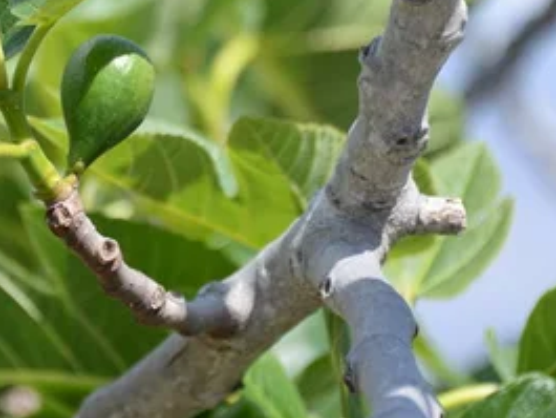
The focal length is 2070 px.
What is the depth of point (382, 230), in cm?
45.5
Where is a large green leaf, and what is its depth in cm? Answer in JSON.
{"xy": [5, 318], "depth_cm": 59.8}
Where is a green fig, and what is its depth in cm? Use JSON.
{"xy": [103, 95], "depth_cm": 46.2}
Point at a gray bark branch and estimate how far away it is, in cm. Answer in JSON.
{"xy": [137, 280], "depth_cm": 45.5}
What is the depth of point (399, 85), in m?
0.439
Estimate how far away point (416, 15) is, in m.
0.429
